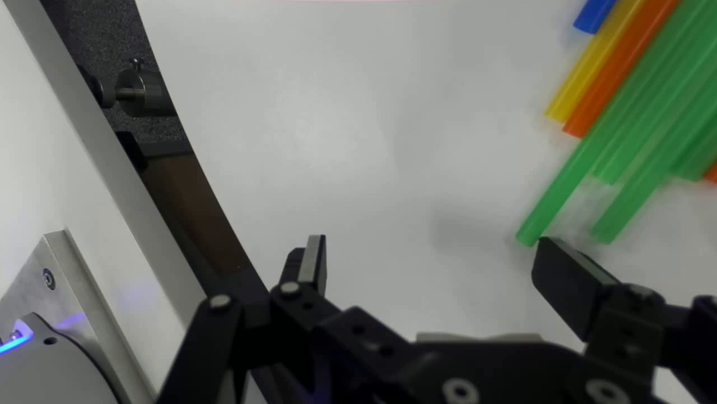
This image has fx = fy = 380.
The camera's distance to the green straw at x=552, y=208 comes out to fifteen centimetres.
The range from the camera to the yellow straw at x=585, y=73 is thirteen centimetres.
Relative to the camera, the orange straw at x=619, y=70 sits at a depth of thirteen centimetres.
From the yellow straw at x=585, y=73 to the blue straw at x=594, y=15 it is two centimetres.
The distance from the orange straw at x=619, y=70 to the green straw at x=552, y=208 is five centimetres.
